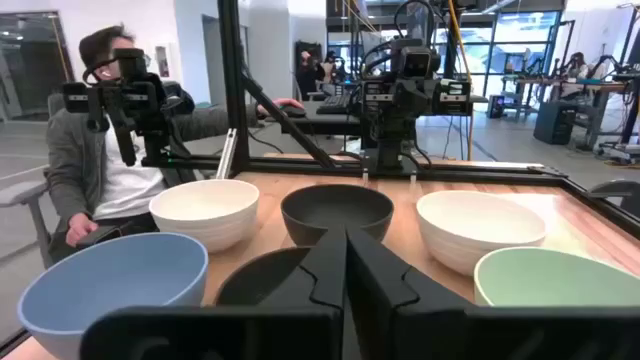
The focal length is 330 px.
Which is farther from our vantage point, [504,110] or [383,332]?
[504,110]

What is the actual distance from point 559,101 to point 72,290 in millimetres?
5007

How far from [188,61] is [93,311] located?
5.33 metres

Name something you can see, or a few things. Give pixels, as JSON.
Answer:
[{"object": "seated person", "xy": [111, 150]}]

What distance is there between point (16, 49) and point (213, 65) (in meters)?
2.53

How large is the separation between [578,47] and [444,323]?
5758 millimetres

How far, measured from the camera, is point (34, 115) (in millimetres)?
4546

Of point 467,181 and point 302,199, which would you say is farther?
point 467,181

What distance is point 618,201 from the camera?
606 millimetres

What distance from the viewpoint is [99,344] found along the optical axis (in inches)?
1.42

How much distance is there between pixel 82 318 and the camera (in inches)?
12.03

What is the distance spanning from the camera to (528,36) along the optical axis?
447.8 centimetres

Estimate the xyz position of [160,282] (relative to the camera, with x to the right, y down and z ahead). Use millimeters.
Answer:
(-169, 107, 349)

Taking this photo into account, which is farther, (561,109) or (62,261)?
(561,109)

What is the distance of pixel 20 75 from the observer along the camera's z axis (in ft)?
14.30

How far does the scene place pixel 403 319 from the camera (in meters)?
0.06

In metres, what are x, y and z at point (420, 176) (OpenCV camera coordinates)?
(0.235, -0.016, 0.735)

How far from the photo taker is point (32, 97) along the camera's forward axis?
4472 mm
